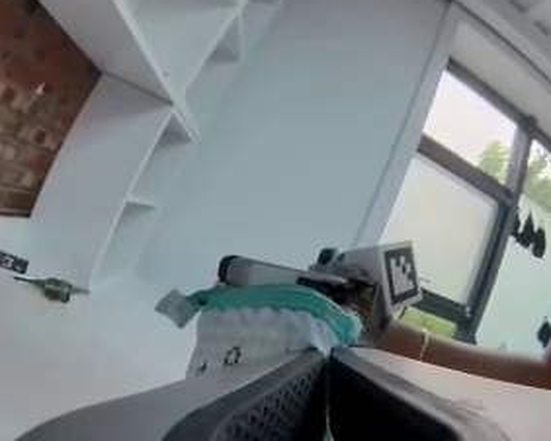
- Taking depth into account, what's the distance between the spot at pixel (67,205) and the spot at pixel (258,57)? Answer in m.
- 0.945 m
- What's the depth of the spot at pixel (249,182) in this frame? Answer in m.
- 1.171 m
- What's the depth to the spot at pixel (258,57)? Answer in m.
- 1.184 m
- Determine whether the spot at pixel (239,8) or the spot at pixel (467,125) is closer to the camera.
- The spot at pixel (239,8)
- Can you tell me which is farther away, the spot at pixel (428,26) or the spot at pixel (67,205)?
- The spot at pixel (428,26)
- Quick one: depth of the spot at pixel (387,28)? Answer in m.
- 1.283 m
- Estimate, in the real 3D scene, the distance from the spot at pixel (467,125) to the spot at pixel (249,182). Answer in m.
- 1.555 m
